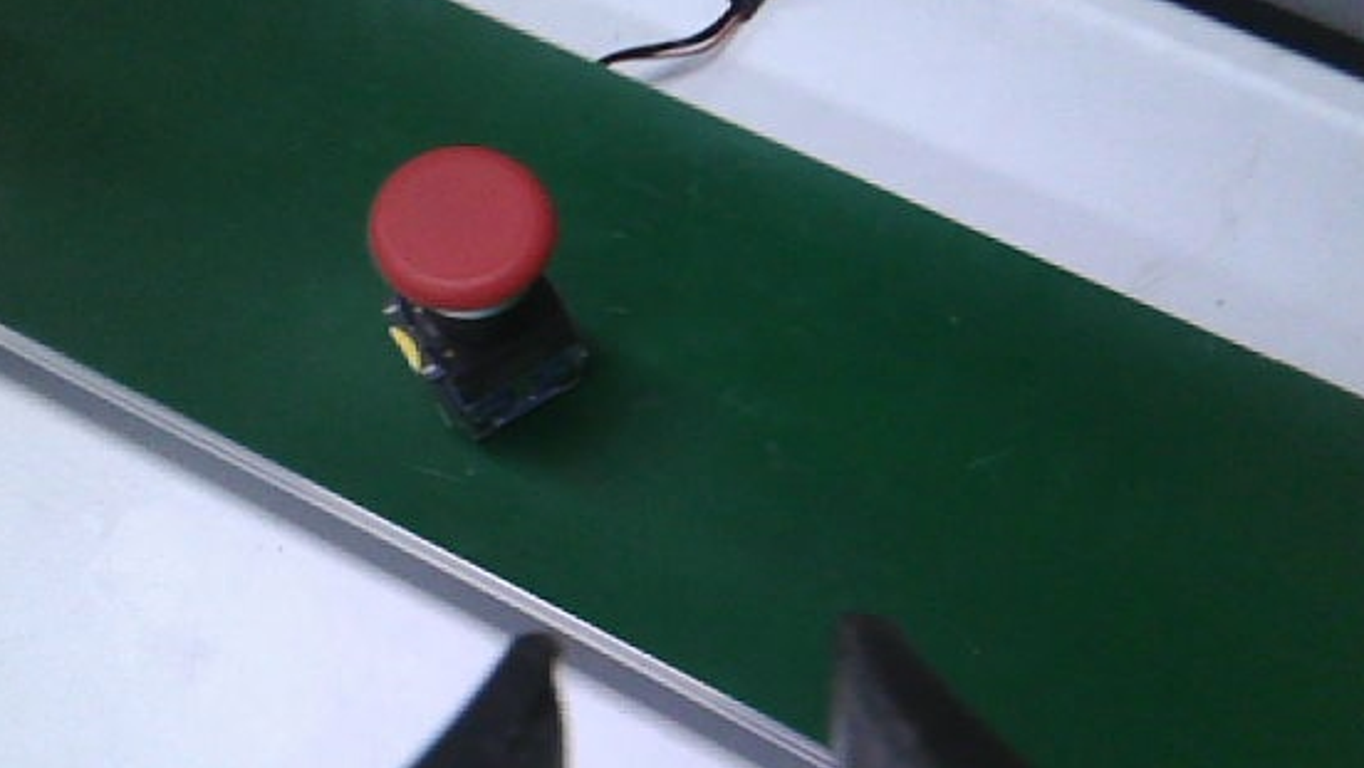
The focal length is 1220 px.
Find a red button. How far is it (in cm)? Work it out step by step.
Position in the image: (464, 216)
Opposite edges: (370, 229), (555, 229)
Apparent size = 555 - 370 = 185 px
Actual size ≈ 3.4 cm
Distance = focal length · actual size / apparent size = 1220 · 3.4 / 185 = 22.4 cm
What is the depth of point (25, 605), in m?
0.360
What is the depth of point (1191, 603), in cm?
29.9
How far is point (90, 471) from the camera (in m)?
0.377
